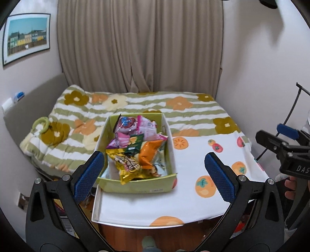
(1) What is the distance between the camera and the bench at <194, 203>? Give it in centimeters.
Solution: Somewhere near 29.7 cm.
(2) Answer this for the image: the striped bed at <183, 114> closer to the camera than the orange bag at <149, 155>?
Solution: no
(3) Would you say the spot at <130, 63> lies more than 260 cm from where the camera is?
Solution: no
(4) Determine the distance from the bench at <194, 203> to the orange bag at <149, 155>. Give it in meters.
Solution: It's about 0.222 m.
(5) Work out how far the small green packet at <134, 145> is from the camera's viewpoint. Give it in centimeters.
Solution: Its depth is about 35.0 cm.
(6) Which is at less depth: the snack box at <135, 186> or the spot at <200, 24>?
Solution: The snack box at <135, 186> sits closer.
